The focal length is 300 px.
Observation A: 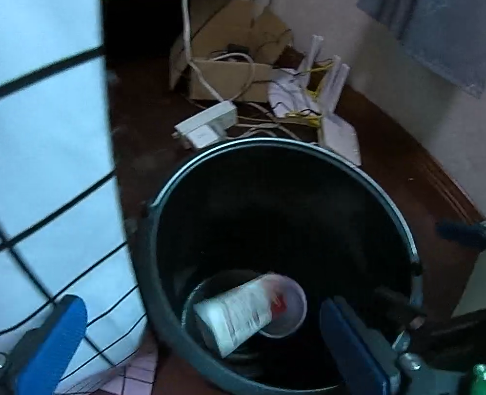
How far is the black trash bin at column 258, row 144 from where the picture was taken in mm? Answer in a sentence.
The camera is separated from the black trash bin at column 258, row 144 by 289 millimetres.
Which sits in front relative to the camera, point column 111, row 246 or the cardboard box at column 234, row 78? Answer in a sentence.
Between point column 111, row 246 and the cardboard box at column 234, row 78, the one more in the foreground is point column 111, row 246.
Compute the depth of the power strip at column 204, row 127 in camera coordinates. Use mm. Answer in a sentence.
From the lens, the power strip at column 204, row 127 is about 577 millimetres away.
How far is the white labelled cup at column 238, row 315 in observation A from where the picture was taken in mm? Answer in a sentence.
The distance from the camera to the white labelled cup at column 238, row 315 in observation A comes out to 322 millimetres.
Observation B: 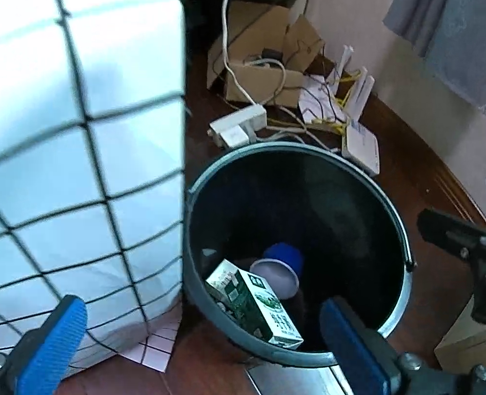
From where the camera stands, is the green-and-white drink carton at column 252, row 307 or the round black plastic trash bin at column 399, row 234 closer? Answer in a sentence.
Looking at the green-and-white drink carton at column 252, row 307 and the round black plastic trash bin at column 399, row 234, what sits nearer the lens is the round black plastic trash bin.
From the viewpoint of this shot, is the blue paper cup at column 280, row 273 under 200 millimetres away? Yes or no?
no
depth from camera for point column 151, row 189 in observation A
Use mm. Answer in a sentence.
Point column 151, row 189 in observation A has a depth from the camera of 526 millimetres.
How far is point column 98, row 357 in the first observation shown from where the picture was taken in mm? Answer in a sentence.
Looking through the camera, point column 98, row 357 in the first observation shown is about 146 millimetres away.
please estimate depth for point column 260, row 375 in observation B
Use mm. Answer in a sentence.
Looking through the camera, point column 260, row 375 in observation B is about 398 millimetres away.
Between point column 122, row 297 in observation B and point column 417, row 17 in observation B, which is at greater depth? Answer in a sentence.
Between point column 417, row 17 in observation B and point column 122, row 297 in observation B, the one that lies farther from the camera is point column 417, row 17 in observation B.
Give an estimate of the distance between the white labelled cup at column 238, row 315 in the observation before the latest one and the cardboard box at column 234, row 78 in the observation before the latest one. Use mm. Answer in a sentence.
Between the white labelled cup at column 238, row 315 in the observation before the latest one and the cardboard box at column 234, row 78 in the observation before the latest one, the distance is 543 millimetres.
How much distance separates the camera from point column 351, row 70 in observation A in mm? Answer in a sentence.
The range from the camera to point column 351, row 70 in observation A is 754 millimetres.
